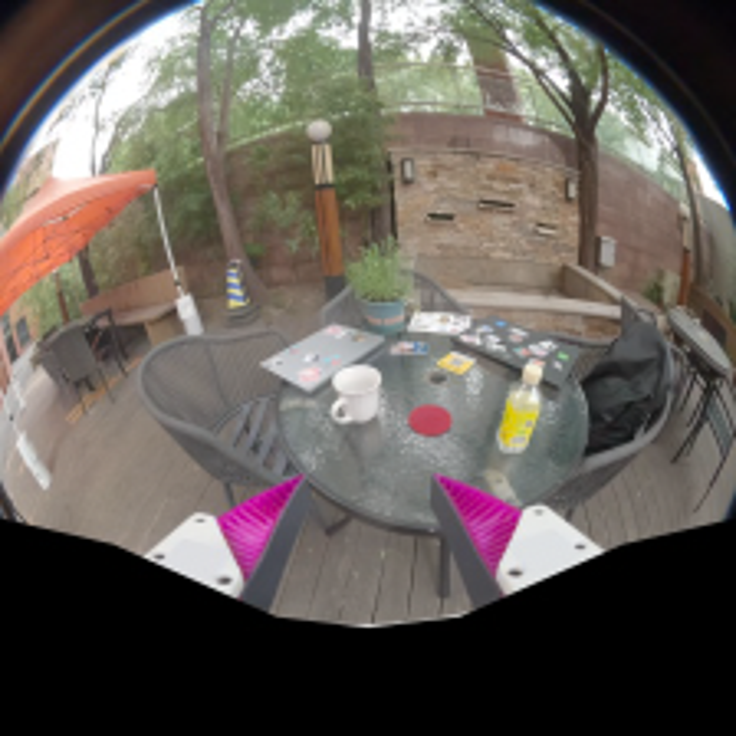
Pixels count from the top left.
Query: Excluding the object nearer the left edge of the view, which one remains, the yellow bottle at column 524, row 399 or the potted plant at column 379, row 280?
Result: The yellow bottle
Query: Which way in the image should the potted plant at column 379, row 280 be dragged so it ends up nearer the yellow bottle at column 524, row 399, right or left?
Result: Right
